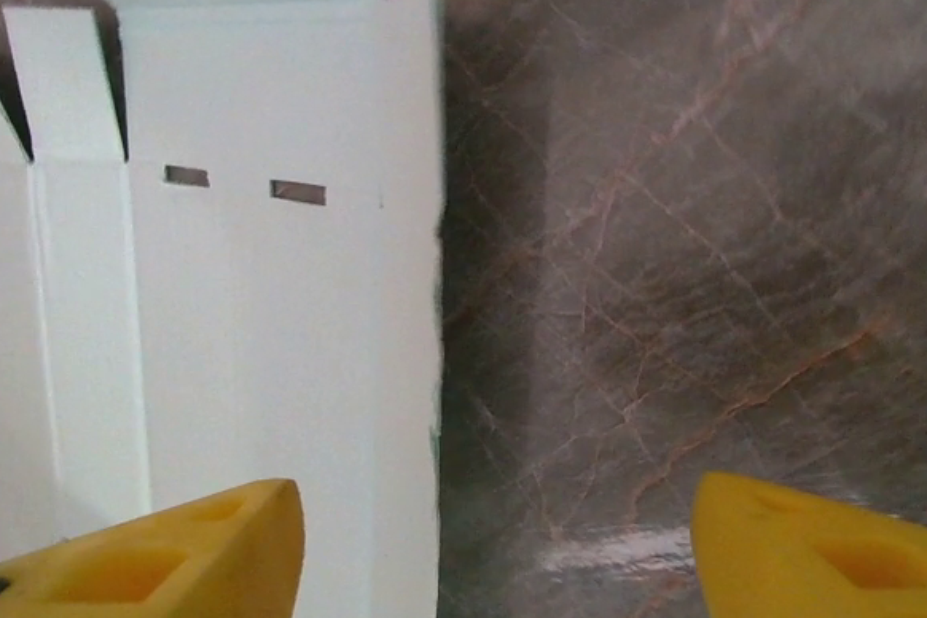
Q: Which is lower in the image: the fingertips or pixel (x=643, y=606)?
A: pixel (x=643, y=606)
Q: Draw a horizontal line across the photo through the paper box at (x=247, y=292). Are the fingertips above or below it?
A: below
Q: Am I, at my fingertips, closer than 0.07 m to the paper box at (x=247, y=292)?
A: nope
